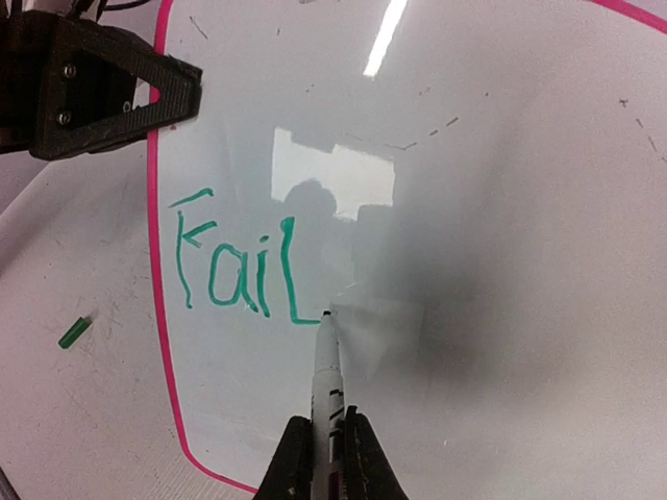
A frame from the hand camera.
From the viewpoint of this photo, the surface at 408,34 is 104 millimetres away.
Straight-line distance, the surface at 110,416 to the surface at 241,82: 301 millimetres.
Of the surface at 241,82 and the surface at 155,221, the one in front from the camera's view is the surface at 241,82.
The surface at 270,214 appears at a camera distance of 136 millimetres.
